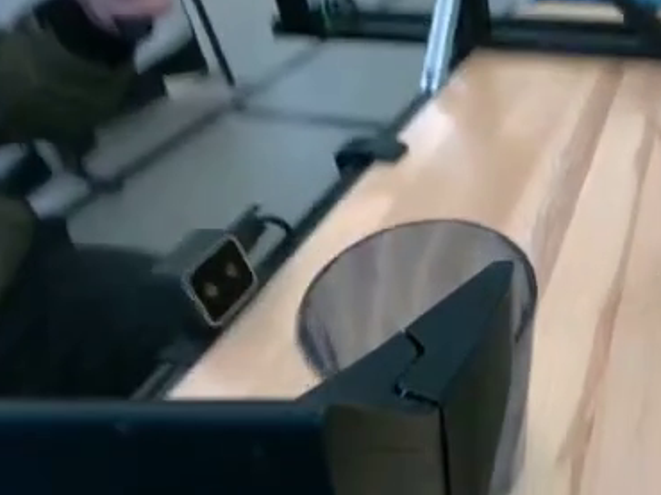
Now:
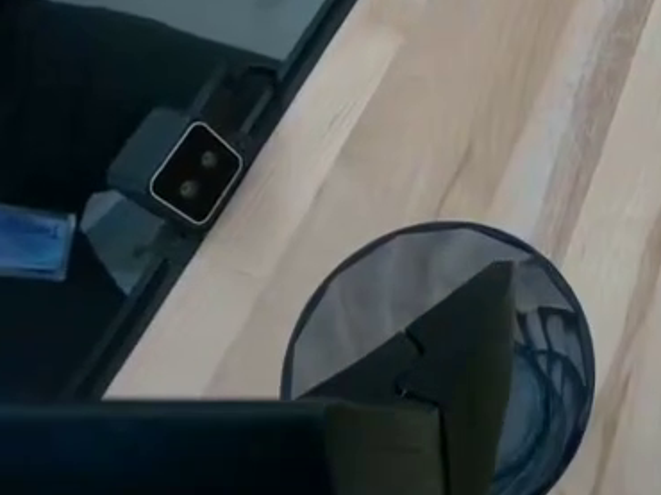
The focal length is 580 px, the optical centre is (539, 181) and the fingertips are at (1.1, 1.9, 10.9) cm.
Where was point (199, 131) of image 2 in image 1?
[228, 244]
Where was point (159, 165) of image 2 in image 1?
[196, 261]
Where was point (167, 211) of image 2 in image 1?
[193, 303]
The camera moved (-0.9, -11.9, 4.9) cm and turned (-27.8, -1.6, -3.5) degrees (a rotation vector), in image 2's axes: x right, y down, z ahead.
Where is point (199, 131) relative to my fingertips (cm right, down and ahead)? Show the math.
Match in image 1: (228, 244)
Lens distortion: small
Corrected for the turn = (228, 244) rotated by (27.8, 1.6, 3.5) degrees = (231, -68)
Shift in y = -68 - 131 = -199 px
Pixels from centre = -68 - 181 = -249 px
Depth = (focal length * move down - pixels from centre * move ahead) / shift = (580 * (-11.9) - (-249) * 4.9) / (-199) = (-6902 - (-1220.1)) / (-199) = -5681.9 / (-199) = 28.6 cm
Right of the camera ~ -17.0 cm
Down from the camera ~ -2.5 cm
Offset = (right, down, depth) - fingertips = (-17.0, -2.5, 28.6) - (1.1, 1.9, 10.9) = (-18.1, -4.4, 17.7) cm
Would closing now pinch that exact spot? no
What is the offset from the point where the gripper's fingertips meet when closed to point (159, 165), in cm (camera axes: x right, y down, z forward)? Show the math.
Match in image 1: (196, 261)
Lens distortion: small
Corrected for the turn = (196, 261) rotated by (27.8, 1.6, 3.5) degrees = (202, -51)
Shift in y = -51 - 165 = -216 px
Pixels from centre = -51 - 181 = -232 px
Depth = (focal length * move down - pixels from centre * move ahead) / shift = (580 * (-11.9) - (-232) * 4.9) / (-216) = (-6902 - (-1136.8)) / (-216) = -5765.2 / (-216) = 26.7 cm
Right of the camera ~ -17.7 cm
Down from the camera ~ -0.8 cm
Offset = (right, down, depth) - fingertips = (-17.7, -0.8, 26.7) - (1.1, 1.9, 10.9) = (-18.8, -2.7, 15.8) cm
Would closing now pinch that exact spot? no
